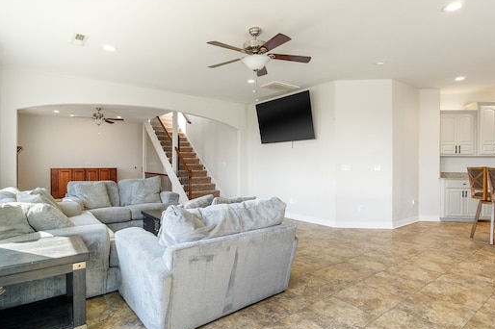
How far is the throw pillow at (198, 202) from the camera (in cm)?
279.5
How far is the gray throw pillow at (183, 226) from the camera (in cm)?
203.5
